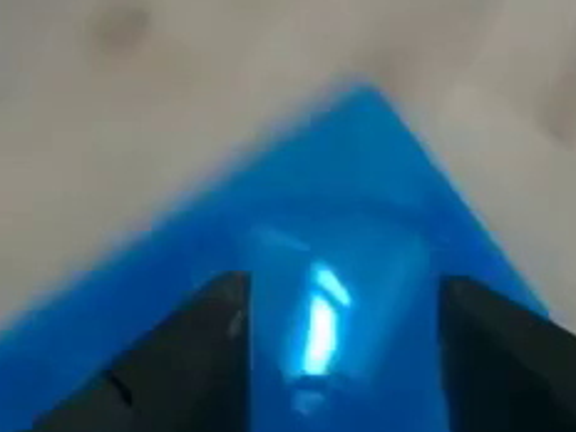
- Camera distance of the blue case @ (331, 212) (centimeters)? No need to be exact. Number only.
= 23
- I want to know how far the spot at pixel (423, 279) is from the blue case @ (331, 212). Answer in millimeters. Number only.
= 33
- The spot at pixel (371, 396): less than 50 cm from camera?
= Yes.
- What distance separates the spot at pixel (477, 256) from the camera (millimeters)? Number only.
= 234
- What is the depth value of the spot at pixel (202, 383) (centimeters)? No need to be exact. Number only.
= 7
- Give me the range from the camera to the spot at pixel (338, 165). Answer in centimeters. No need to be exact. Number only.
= 23
